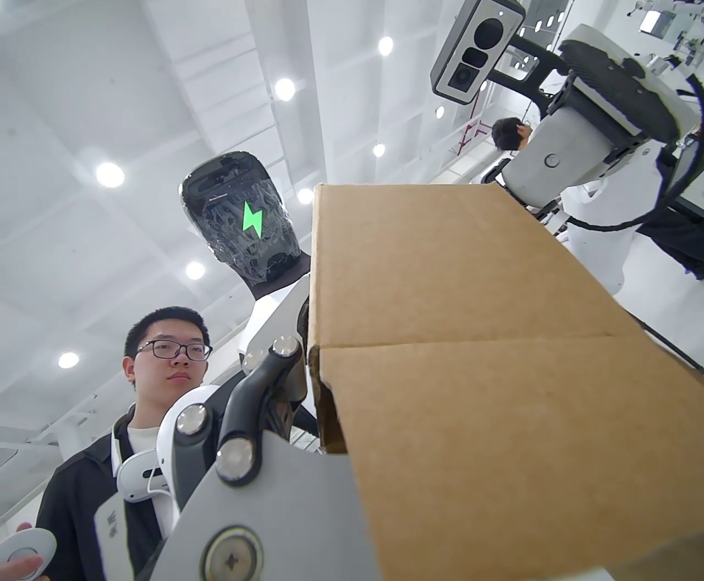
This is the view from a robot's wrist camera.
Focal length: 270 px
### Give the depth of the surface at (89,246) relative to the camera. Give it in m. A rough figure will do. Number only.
3.0

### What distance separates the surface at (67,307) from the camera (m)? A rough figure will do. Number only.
3.2

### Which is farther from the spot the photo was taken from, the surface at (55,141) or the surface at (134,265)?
surface at (134,265)

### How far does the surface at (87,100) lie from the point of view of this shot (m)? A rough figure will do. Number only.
2.4

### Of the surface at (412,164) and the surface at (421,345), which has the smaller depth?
surface at (421,345)

